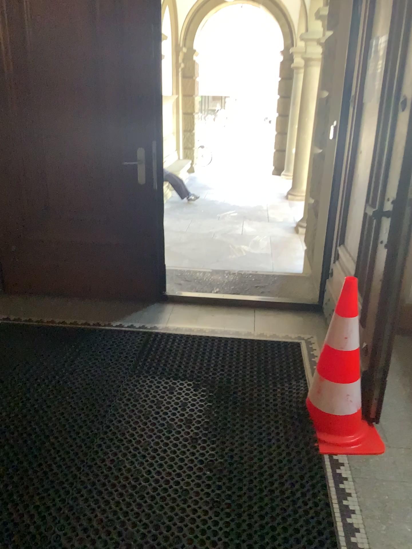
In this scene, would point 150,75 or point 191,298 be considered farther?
point 191,298

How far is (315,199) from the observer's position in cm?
454

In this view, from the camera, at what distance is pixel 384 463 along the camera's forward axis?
1.95 meters

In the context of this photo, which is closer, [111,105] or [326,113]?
[111,105]

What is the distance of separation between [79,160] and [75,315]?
1.08 meters

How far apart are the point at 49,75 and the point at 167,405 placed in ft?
7.36

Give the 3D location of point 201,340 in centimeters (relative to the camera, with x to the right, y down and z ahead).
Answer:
(-2, 46, 290)

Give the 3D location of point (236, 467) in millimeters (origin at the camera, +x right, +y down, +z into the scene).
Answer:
(130, 835, 1915)

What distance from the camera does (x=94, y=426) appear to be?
2146mm

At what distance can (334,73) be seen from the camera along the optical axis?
3570 mm

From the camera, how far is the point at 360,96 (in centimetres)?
250

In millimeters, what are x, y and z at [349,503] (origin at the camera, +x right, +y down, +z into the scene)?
(551, 898, 1741)

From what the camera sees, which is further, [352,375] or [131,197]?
[131,197]

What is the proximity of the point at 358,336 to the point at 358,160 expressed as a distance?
100 centimetres

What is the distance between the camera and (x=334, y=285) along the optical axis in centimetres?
295

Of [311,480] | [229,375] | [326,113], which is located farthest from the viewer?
[326,113]

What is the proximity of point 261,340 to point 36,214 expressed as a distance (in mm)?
1860

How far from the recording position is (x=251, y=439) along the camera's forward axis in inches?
81.4

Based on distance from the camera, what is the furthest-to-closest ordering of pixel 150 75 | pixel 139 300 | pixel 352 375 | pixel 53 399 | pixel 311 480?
pixel 139 300, pixel 150 75, pixel 53 399, pixel 352 375, pixel 311 480

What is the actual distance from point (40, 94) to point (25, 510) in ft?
8.21

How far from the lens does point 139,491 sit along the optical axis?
1.79 m

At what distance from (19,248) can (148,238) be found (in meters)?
1.00

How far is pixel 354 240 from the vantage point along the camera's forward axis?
8.23 ft
